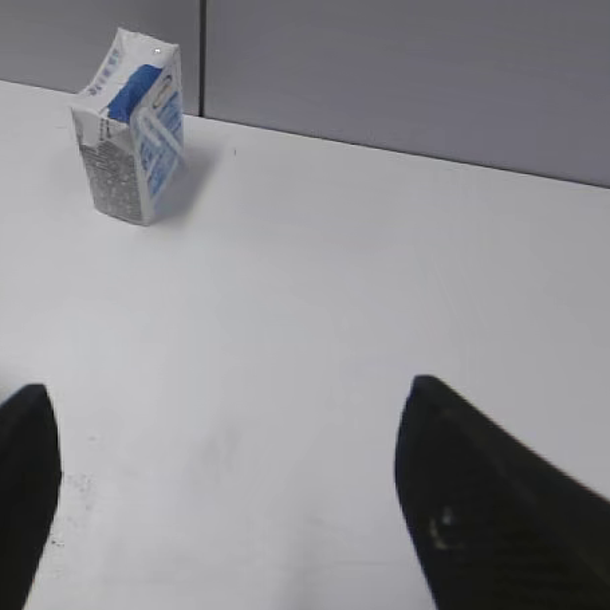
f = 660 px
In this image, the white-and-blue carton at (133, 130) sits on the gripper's left.
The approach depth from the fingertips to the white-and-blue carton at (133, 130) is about 10.2 inches.
